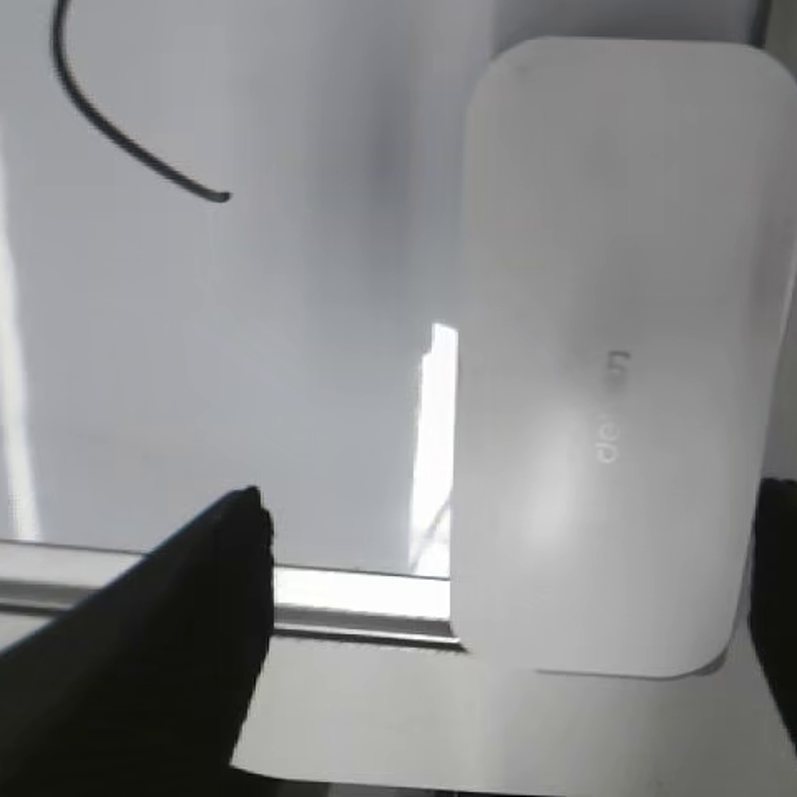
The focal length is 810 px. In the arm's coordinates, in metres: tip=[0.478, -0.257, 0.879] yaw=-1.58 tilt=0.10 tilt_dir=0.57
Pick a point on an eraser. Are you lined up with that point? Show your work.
Eraser: pixel (623, 351)
Spot straight below the gripper: (518, 408)
Error right in the image ≈ 0.021 m
Error up in the image ≈ 0.012 m
Image right, in the arm's axes = (cos(yaw), sin(yaw)) = (cos(-1.58), sin(-1.58)) = (-0.009, -1.000)
Image up, in the arm's axes = (-sin(yaw), cos(yaw)) = (1.000, -0.009)
Move = error right × image right + error up × image up = 0.021 × (-0.009, -1.000) + 0.012 × (1.000, -0.009) = (0.012, -0.021) m
New position = tip + move = (0.478, -0.257) + (0.012, -0.021) = (0.490, -0.278) m
Length of the move = √(0.012² + (-0.021)²) = 0.024 m
Lined up (within 0.02 m)? 0.024 ≥ 0.02, so no
